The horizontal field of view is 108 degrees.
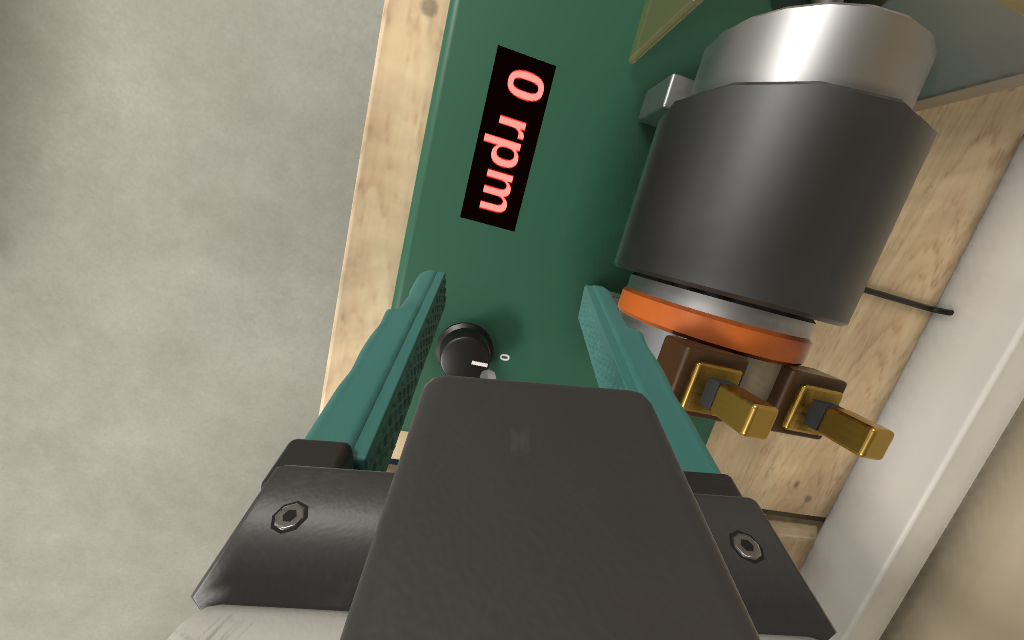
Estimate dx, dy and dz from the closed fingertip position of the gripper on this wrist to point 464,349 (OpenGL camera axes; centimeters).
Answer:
(-3.4, -3.2, -9.4)

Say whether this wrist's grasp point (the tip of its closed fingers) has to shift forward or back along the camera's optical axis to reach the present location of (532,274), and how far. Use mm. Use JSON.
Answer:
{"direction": "forward", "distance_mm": 112}

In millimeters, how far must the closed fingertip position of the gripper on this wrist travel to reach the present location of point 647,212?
90

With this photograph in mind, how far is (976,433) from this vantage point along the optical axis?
360mm

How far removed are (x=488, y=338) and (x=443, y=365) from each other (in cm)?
4.1

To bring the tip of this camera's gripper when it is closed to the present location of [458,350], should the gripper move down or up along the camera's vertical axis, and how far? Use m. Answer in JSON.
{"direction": "down", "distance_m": 0.032}

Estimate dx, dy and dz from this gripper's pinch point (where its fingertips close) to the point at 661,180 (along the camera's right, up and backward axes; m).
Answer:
(0.076, 0.061, -0.024)

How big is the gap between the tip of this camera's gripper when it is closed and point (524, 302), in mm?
117

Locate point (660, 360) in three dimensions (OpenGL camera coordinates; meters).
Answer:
(0.073, -0.020, -0.184)

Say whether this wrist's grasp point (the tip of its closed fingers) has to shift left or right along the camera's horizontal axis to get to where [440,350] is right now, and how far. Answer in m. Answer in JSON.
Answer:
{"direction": "left", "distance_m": 0.052}

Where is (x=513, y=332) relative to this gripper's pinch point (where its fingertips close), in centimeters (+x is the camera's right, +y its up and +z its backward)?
(0.0, -2.1, -12.2)

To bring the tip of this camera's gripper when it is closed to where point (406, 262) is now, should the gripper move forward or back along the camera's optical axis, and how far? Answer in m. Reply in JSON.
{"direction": "forward", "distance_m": 0.098}

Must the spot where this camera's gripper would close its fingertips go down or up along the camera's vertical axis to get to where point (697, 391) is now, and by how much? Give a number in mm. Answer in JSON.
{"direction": "down", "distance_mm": 43}

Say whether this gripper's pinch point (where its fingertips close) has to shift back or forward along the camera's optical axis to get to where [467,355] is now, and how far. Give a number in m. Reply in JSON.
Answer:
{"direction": "forward", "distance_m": 0.095}

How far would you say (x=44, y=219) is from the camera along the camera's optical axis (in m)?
1.021

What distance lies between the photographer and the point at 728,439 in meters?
0.408

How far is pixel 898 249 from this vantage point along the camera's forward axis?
37.8 centimetres

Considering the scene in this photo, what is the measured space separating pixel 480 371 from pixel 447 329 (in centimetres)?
4.0

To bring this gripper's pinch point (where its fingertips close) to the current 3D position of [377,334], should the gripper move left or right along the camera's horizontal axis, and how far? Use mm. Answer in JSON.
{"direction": "left", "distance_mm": 42}

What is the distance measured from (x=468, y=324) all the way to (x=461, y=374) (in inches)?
1.49
